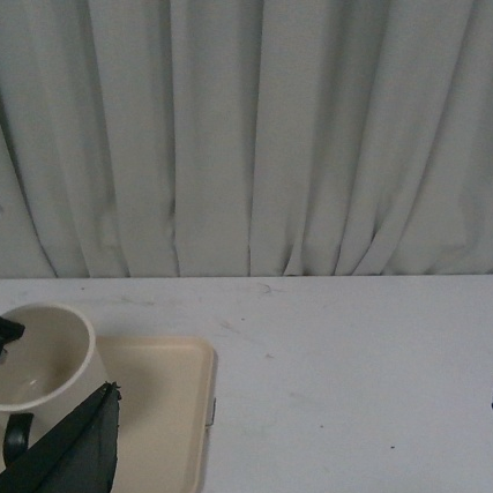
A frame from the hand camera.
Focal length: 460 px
Query: Estimate how far the handle sits to the left or right of the gripper tips. Round it. Don't use digits.
Result: Left by seven inches.
Query: I want to know how far the handle is from the camera. Round it. Don't use digits.
Result: Thirteen inches.
Query: How much do I need to move up or down, in my own frame, to center the gripper on the handle? Round it. Don't use digits.
Result: Down by seven inches.
